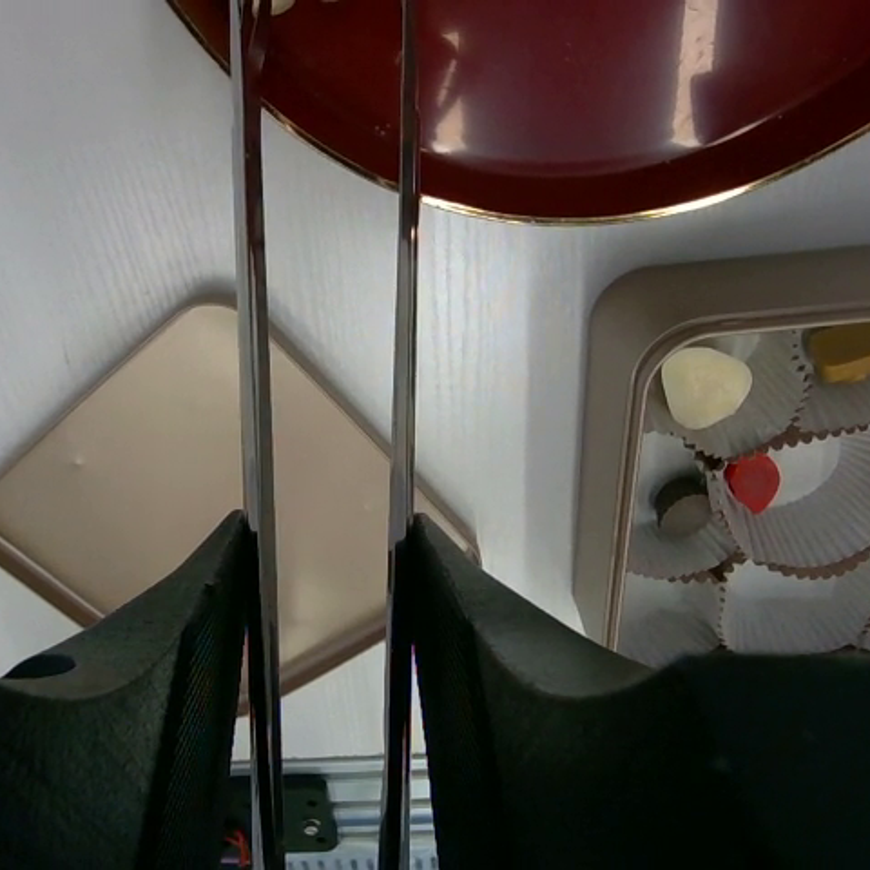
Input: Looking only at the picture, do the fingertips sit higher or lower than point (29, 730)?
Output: Higher.
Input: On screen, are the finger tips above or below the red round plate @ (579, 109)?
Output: Below.
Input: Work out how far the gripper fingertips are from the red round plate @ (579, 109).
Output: 17.3 cm.
